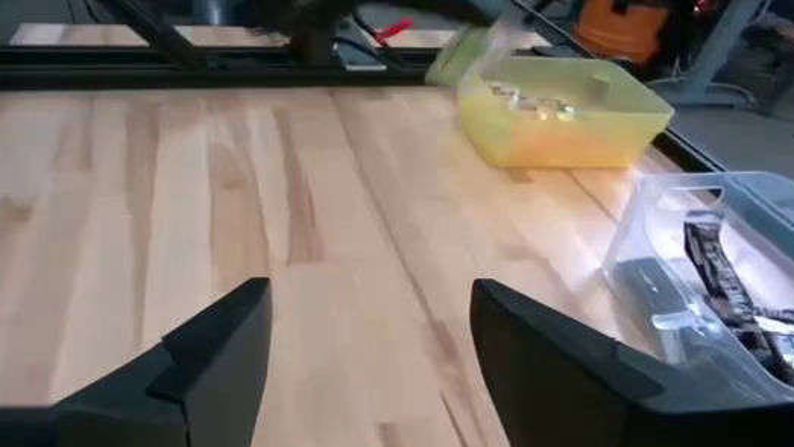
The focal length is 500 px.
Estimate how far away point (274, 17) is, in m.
0.228
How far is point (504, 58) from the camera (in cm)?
53.7
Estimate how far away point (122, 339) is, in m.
0.303
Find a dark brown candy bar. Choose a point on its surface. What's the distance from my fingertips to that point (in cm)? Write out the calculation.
Where the fingertips would meet: pixel (385, 307), depth ≈ 10.9 cm
Dark brown candy bar: pixel (732, 306), depth ≈ 34.7 cm
Forward = object depth - fingertip depth = 34.7 - 10.9 = 23.8 cm
Right of the fingertips ≈ 27.1 cm
Down from the fingertips ≈ 4.1 cm
Total distance = sqrt(forward^2 + right^2 + down^2) = sqrt(23.8^2 + 27.1^2 + 4.1^2) = 36.3 cm
